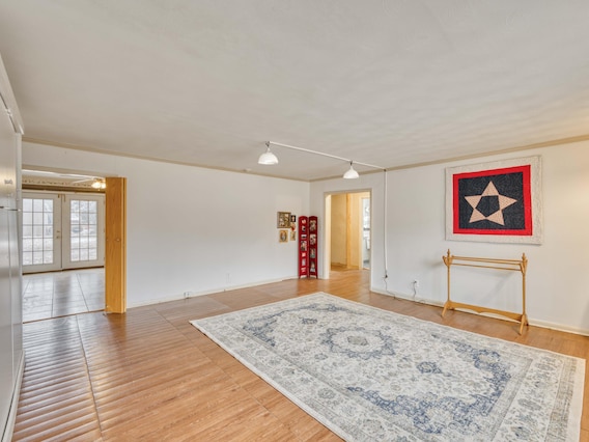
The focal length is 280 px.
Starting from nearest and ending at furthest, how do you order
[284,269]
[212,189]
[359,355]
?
1. [359,355]
2. [212,189]
3. [284,269]

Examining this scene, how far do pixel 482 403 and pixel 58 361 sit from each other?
4.04 meters

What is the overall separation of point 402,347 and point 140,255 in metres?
4.34

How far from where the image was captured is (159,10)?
151 cm

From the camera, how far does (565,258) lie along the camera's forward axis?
11.7ft

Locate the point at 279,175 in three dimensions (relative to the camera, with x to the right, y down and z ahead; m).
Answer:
(-0.34, -1.07, 6.68)

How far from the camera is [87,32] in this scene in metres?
1.72

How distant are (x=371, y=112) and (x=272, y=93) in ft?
3.38

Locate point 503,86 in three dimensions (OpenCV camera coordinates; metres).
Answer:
(1.70, -1.09, 2.20)

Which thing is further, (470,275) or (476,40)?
(470,275)

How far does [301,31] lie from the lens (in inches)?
64.2

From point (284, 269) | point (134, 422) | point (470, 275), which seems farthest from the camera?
point (284, 269)

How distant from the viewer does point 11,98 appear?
7.56 feet

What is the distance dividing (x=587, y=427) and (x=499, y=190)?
3.11 meters

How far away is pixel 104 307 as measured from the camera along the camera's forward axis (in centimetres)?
488

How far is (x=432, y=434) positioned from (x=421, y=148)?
3484 millimetres

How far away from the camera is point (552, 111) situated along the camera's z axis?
105 inches

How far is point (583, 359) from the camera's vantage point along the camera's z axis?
281cm

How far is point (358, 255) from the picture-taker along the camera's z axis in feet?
29.0

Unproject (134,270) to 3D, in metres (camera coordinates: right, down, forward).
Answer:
(-2.68, 0.83, 4.87)

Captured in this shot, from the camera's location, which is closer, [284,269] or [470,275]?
[470,275]

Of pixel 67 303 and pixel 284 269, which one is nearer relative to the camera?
pixel 67 303

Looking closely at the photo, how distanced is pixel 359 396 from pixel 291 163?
12.9 feet
